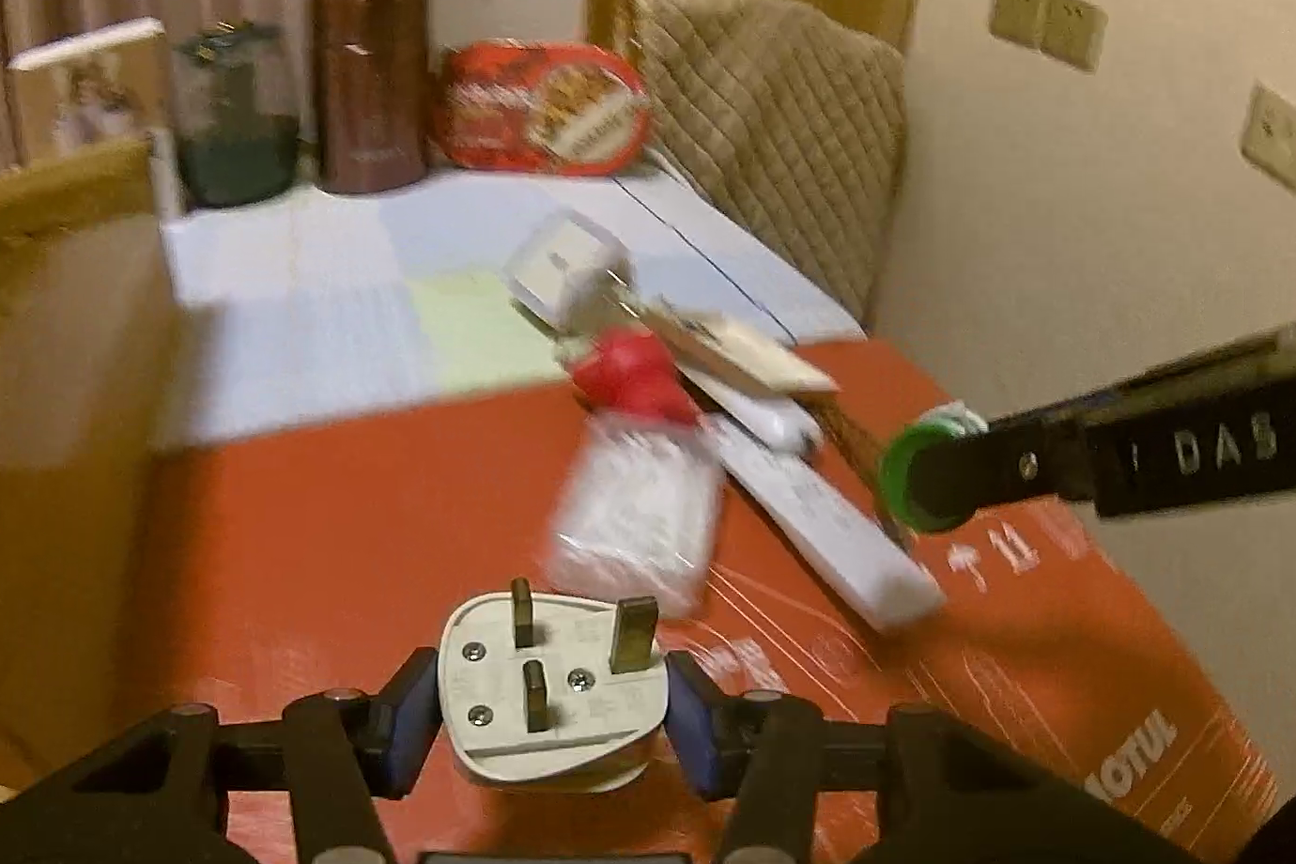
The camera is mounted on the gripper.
What's the white three-pin plug @ (x=551, y=692)'s width?
4.6 centimeters
Which is at a greater distance from the camera, the white three-pin plug @ (x=551, y=692) or the red board @ (x=349, y=537)?
The red board
